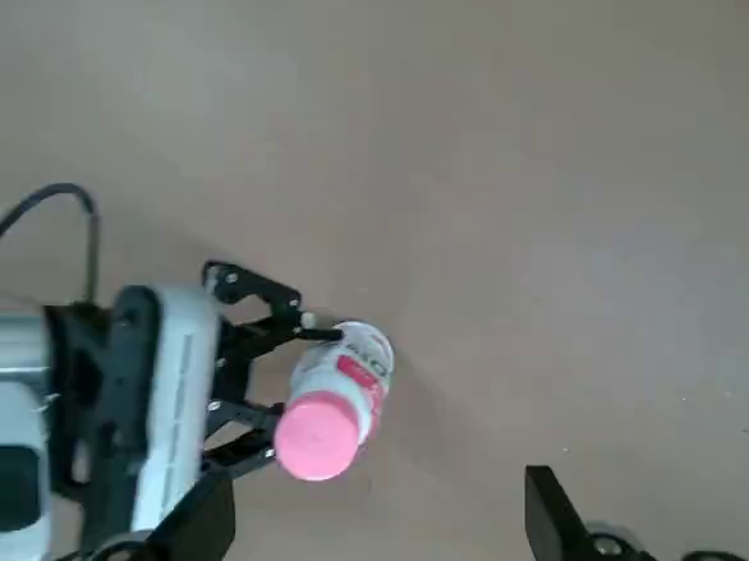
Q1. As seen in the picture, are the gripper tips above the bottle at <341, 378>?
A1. nope

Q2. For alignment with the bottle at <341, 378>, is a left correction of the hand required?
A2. yep

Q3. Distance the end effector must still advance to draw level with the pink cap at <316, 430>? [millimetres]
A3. 69 millimetres

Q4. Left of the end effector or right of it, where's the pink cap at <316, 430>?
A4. left

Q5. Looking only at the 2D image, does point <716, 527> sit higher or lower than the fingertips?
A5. lower

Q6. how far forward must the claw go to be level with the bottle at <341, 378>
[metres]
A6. 0.105 metres

